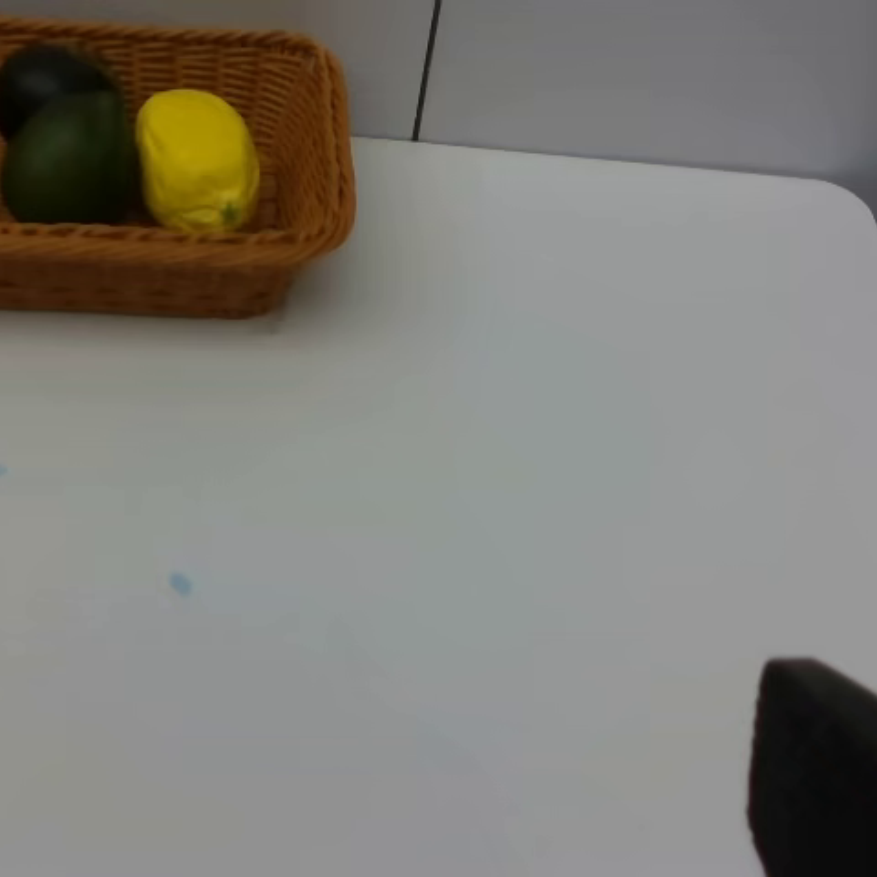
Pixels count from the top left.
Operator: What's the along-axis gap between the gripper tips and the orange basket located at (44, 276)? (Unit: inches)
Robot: 16.4 inches
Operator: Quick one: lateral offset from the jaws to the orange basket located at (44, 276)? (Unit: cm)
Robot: Left by 12.3 centimetres
